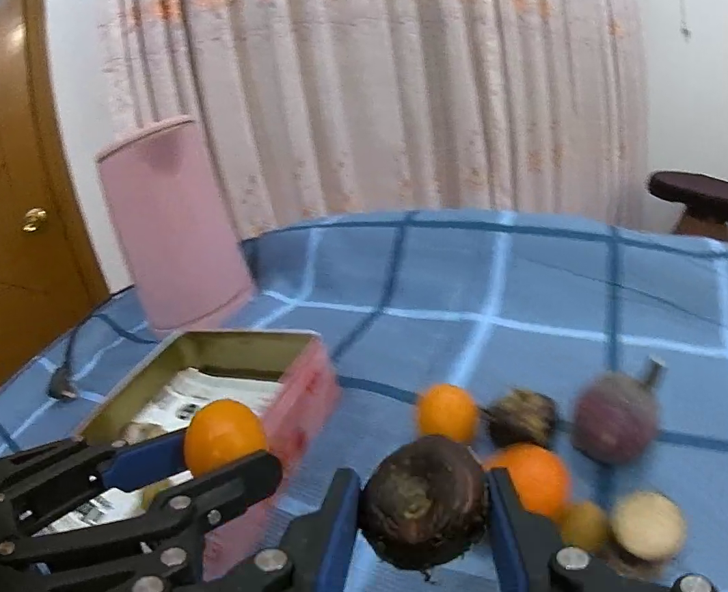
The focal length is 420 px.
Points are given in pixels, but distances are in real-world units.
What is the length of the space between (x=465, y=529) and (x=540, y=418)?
0.130 meters

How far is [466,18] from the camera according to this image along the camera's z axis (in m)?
1.166

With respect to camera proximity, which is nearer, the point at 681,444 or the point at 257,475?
the point at 257,475

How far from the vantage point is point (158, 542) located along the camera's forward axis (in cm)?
9.0

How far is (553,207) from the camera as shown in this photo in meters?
1.726

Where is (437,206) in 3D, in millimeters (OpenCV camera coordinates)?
(249, -318, 1429)

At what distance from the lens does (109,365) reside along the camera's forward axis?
1.343 ft

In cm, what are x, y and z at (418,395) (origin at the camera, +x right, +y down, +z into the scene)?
(3.5, 6.6, 26.9)

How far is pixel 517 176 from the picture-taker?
1.541 meters

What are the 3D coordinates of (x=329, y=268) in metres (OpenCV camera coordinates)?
(-0.037, -0.030, 0.455)

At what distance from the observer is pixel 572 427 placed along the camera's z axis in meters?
0.196

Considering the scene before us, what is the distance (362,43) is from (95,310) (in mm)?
1030

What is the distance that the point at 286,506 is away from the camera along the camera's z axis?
20.7 centimetres

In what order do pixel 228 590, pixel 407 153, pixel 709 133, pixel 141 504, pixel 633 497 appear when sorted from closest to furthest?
pixel 228 590 < pixel 633 497 < pixel 141 504 < pixel 407 153 < pixel 709 133

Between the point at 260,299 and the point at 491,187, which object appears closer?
the point at 260,299

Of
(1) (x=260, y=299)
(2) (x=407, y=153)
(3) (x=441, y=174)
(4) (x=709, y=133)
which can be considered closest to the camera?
(1) (x=260, y=299)

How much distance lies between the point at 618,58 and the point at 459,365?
7.426 feet

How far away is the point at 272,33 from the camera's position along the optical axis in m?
0.944

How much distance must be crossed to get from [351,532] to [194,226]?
0.385 m

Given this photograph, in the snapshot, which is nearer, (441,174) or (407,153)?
(407,153)

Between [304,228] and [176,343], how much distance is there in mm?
216

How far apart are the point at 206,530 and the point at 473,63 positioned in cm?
149.1

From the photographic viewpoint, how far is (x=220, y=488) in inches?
4.90
